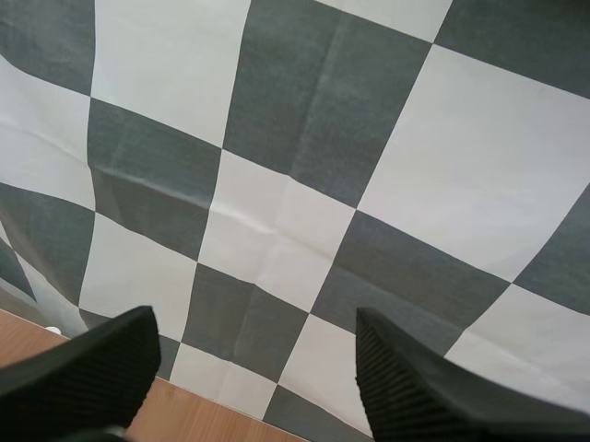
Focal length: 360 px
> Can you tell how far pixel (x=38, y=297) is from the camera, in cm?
The camera is 61.7 centimeters from pixel (x=38, y=297).
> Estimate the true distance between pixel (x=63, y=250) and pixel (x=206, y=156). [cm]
I'd say 28.1 centimeters.
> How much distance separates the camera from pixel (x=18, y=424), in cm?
6.4 centimeters.
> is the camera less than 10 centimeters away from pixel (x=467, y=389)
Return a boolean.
True
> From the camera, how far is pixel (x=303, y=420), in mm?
The camera is 531 millimeters from pixel (x=303, y=420).
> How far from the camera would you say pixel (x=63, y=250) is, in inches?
Roughly 19.7 inches.
